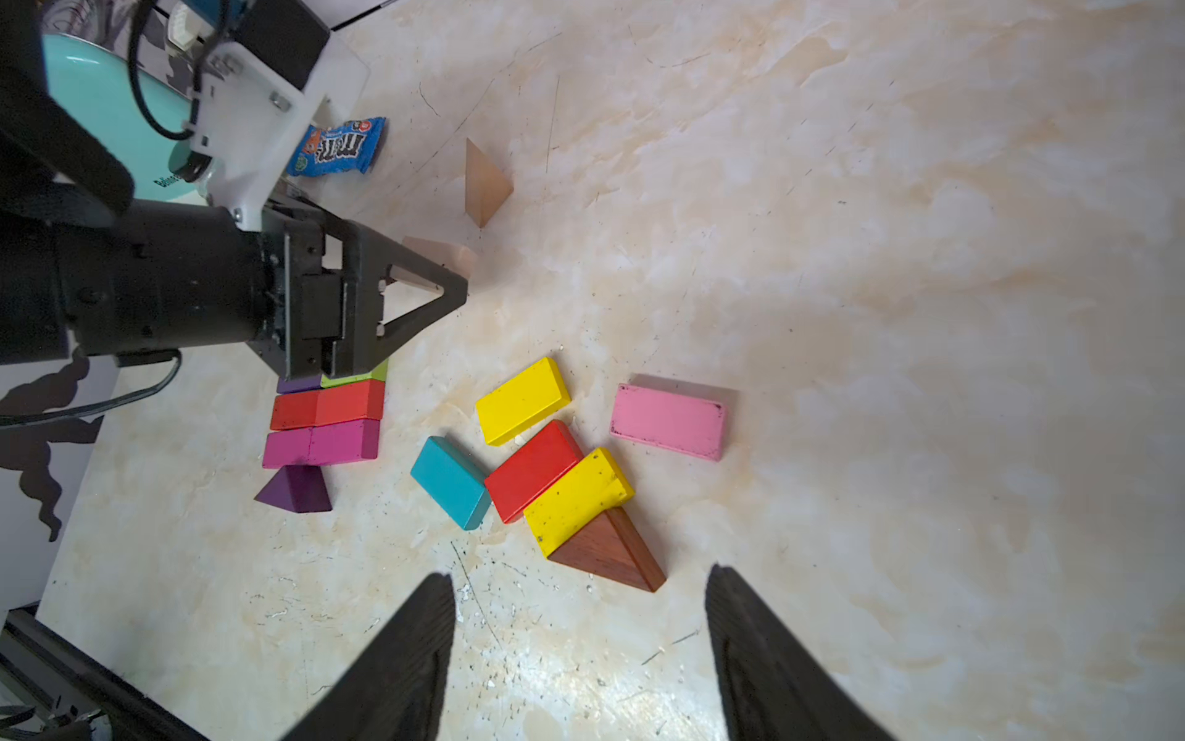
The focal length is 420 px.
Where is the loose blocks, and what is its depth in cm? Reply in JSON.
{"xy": [551, 468], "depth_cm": 25.3}
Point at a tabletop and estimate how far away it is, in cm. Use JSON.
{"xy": [898, 322], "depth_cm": 21.2}
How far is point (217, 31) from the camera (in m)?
0.164
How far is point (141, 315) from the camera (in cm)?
15.7
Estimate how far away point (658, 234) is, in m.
0.279
